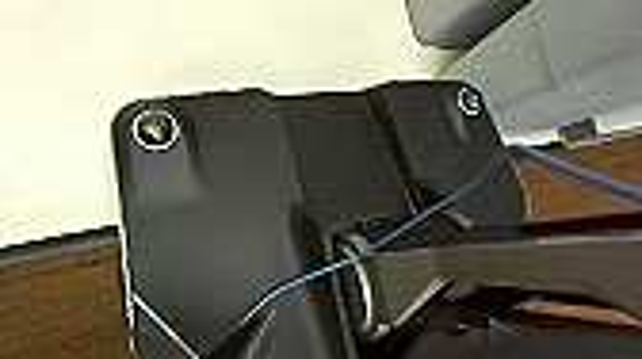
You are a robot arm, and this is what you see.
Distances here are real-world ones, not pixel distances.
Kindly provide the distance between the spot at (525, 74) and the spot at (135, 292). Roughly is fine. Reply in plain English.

The 3D distance between the spot at (525, 74) and the spot at (135, 292) comes to 0.72 metres.

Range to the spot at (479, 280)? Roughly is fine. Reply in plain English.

The camera sees the spot at (479, 280) at a depth of 0.27 metres.

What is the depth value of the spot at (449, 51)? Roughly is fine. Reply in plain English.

The z-distance from the camera to the spot at (449, 51) is 0.92 metres.

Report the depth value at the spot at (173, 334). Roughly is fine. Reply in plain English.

The distance from the camera to the spot at (173, 334) is 0.38 metres.

